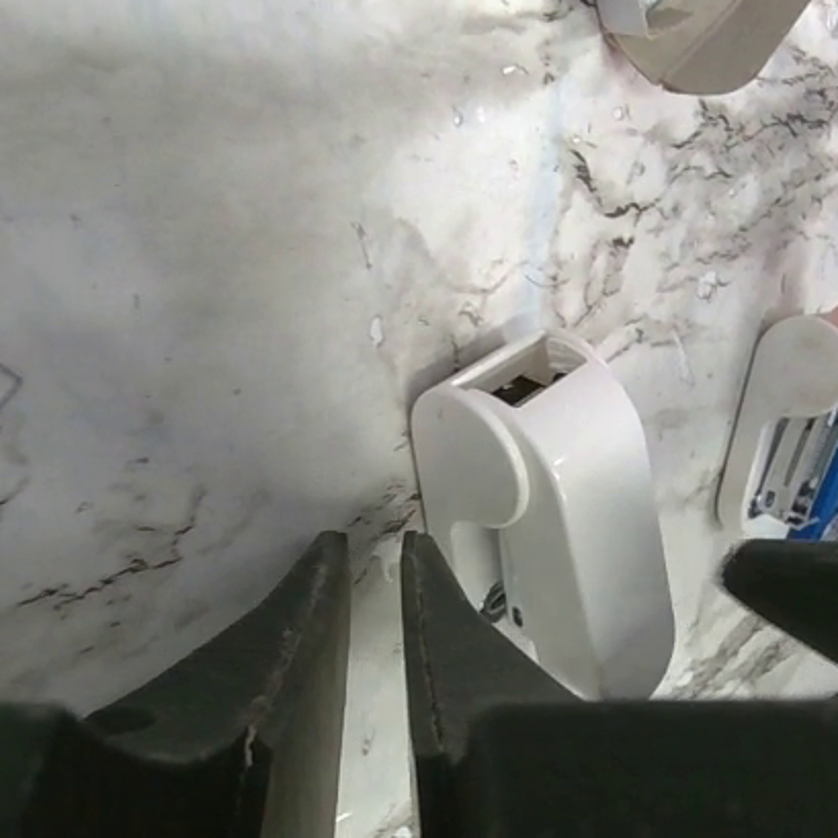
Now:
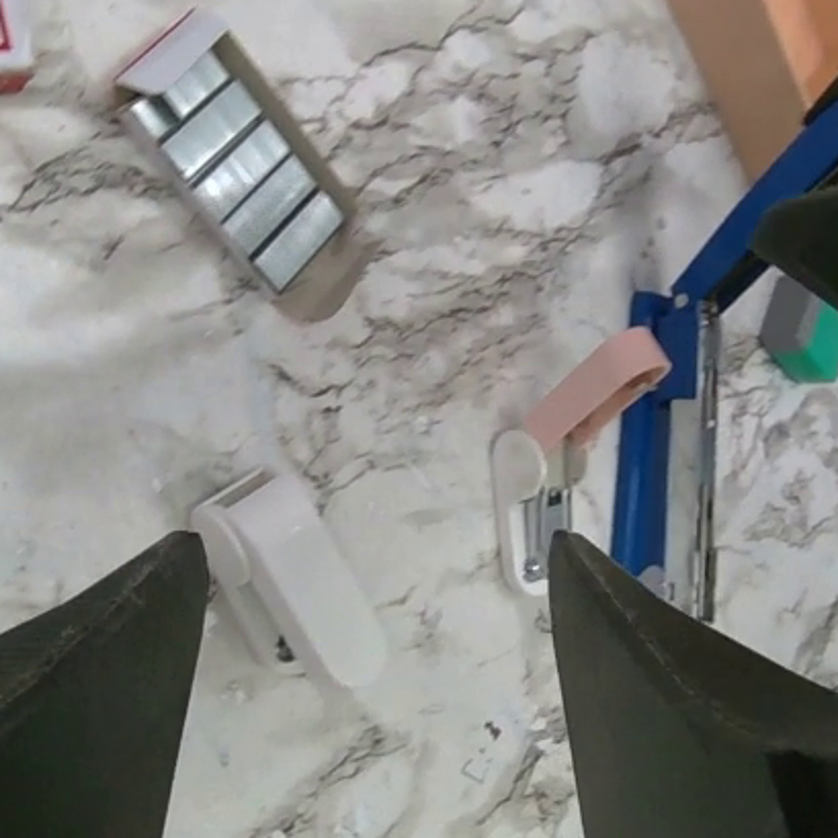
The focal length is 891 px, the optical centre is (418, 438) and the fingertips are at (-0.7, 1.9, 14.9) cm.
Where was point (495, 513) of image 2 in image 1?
[735, 421]
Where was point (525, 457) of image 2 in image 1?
[823, 362]
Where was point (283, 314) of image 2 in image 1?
[609, 63]
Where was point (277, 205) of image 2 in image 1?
out of view
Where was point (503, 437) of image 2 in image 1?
[787, 322]
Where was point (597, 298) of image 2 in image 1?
out of view
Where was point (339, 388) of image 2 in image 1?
[639, 209]
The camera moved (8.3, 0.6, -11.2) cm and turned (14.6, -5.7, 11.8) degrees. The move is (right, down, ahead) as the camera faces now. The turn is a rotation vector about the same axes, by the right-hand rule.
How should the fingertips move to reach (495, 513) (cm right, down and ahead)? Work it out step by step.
In image 1: (735, 421)
Lens distortion: small
Corrected for the turn = (735, 421) rotated by (-14.6, 5.7, -11.8) degrees = (859, 575)
Disparity in x = 859 - 495 = 364 px
Pixels from centre = 859 - 418 = 441 px
Depth = (focal length * move right - pixels from centre * move ahead) / disparity = (891 * 8.3 - 441 * (-11.2)) / 364 = (7395.3 - (-4939.2)) / 364 = 12334.5 / 364 = 33.9 cm
Right of the camera = (x - centre x) * depth / focal length = (495 - 418) * 33.9 / 891 = 2.9 cm
Down from the camera = (y - centre y) * depth / focal length = (513 - 438) * 33.9 / 891 = 2.9 cm
Offset = (right, down, depth) - fingertips = (2.9, 2.9, 33.9) - (-0.7, 1.9, 14.9) = (3.6, 1.0, 19.0) cm
Between the fingers? no
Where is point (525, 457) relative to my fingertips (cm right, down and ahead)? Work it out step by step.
In image 1: (823, 362)
Lens distortion: small
Corrected for the turn = (823, 362) rotated by (-14.6, 5.7, -11.8) degrees = (933, 495)
Disparity in x = 933 - 525 = 408 px
Pixels from centre = 933 - 418 = 515 px
Depth = (focal length * move right - pixels from centre * move ahead) / disparity = (891 * 8.3 - 515 * (-11.2)) / 408 = (7395.3 - (-5768)) / 408 = 13163.3 / 408 = 32.3 cm
Right of the camera = (x - centre x) * depth / focal length = (525 - 418) * 32.3 / 891 = 3.9 cm
Down from the camera = (y - centre y) * depth / focal length = (457 - 438) * 32.3 / 891 = 0.7 cm
Offset = (right, down, depth) - fingertips = (3.9, 0.7, 32.3) - (-0.7, 1.9, 14.9) = (4.6, -1.2, 17.4) cm
Between the fingers? no
